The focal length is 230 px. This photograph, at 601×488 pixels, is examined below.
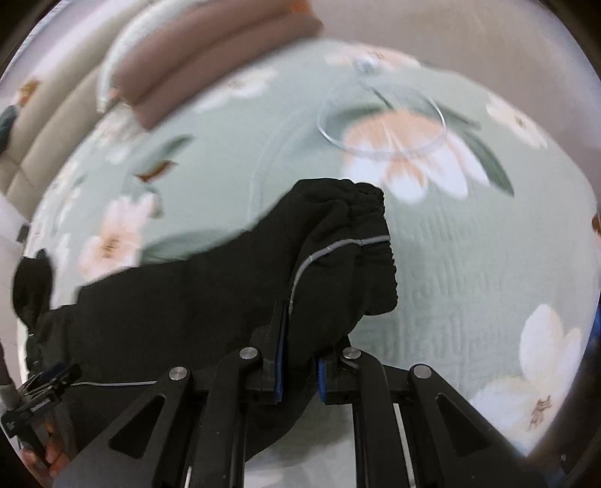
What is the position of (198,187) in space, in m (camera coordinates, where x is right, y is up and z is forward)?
(-0.123, 0.076, 0.253)

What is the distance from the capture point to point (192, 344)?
0.152 meters

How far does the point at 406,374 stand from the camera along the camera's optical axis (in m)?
0.069

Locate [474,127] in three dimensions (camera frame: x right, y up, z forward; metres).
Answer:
(0.234, 0.165, 0.210)

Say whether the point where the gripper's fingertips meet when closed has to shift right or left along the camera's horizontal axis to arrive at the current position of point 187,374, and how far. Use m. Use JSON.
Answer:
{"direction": "left", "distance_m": 0.040}

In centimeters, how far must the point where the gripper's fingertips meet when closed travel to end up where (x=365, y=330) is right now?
5.4

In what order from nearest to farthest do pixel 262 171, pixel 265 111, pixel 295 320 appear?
1. pixel 295 320
2. pixel 262 171
3. pixel 265 111

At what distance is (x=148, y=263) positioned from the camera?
22.3 cm

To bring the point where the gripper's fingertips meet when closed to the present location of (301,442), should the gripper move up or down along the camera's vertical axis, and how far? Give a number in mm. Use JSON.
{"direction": "down", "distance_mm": 103}

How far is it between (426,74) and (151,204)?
50.3cm

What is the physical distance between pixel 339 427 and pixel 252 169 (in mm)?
257

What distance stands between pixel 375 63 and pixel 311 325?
1.554ft

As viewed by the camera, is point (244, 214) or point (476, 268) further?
point (244, 214)

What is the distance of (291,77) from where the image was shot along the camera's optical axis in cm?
33.9

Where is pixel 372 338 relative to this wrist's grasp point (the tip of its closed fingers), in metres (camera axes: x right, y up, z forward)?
(0.049, -0.026, 0.020)

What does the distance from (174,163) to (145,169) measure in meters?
0.081

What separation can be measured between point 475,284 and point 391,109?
234 mm

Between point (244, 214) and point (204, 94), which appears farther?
point (204, 94)

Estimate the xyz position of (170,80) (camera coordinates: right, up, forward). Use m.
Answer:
(-0.297, 0.387, 0.359)

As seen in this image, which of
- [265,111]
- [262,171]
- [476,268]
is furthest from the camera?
[265,111]

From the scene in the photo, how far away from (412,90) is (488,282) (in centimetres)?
29.5

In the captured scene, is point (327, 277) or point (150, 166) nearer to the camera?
point (327, 277)

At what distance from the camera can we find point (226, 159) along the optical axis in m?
0.263

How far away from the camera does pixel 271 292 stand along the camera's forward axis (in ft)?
0.469

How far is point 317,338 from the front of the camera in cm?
8.6

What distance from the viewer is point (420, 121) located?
8.93 inches

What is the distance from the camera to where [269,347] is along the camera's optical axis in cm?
8.2
